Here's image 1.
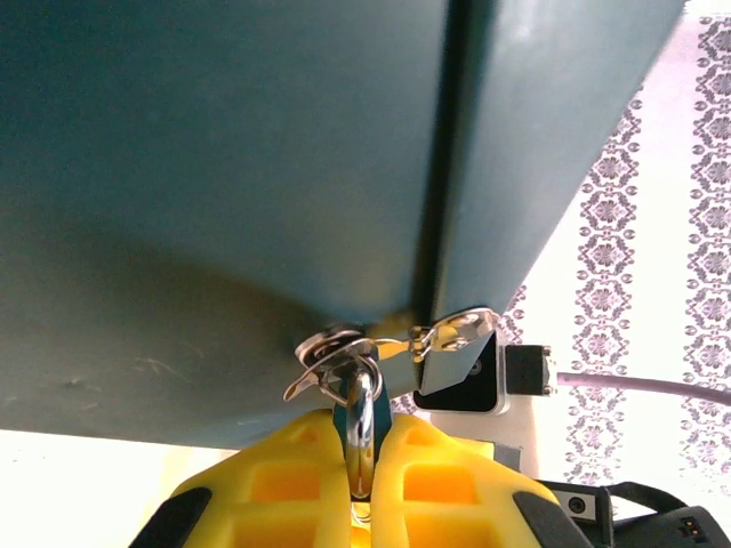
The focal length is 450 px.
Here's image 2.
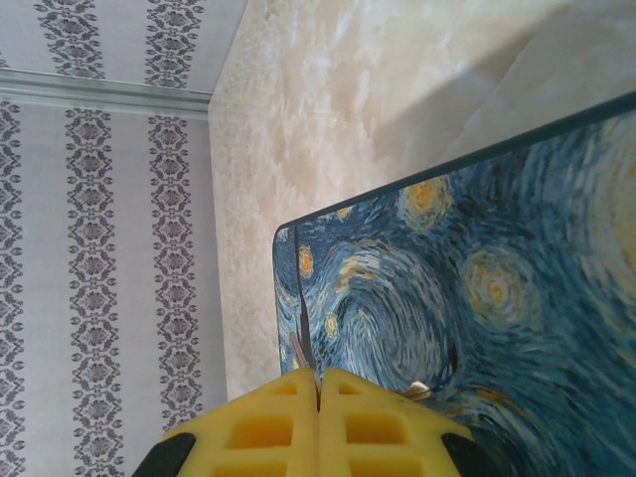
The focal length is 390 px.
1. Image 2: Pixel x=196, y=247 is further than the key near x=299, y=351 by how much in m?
About 0.58m
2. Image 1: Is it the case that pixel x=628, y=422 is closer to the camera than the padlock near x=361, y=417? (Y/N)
N
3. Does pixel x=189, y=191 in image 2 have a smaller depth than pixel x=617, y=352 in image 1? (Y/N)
N
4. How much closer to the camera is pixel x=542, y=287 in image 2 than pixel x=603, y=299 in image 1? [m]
0.52m
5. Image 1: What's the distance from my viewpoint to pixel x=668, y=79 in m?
About 0.60m
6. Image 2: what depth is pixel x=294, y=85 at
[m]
About 0.34m
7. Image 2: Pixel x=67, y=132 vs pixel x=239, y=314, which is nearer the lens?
Pixel x=239, y=314
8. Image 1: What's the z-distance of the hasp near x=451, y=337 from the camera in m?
About 0.09m
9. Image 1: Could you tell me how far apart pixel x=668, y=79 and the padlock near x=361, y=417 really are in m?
About 0.73m
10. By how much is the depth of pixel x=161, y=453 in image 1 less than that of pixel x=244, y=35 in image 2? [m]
0.28m
